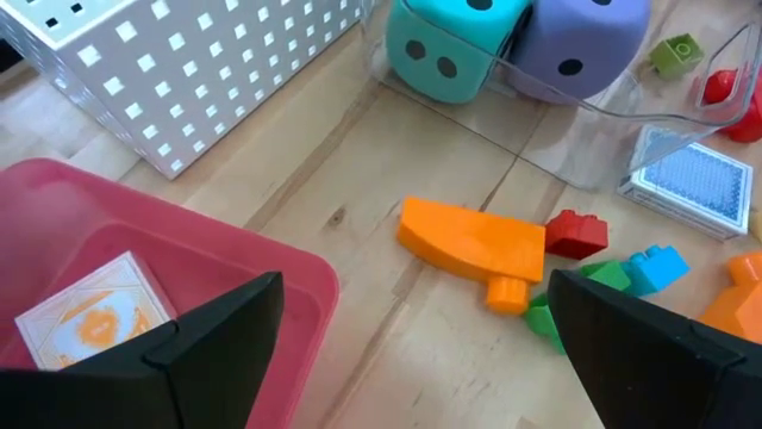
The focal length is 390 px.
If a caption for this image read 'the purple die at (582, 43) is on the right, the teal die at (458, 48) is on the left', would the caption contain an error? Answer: no
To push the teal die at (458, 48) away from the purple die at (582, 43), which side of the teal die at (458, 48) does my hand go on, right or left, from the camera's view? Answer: right
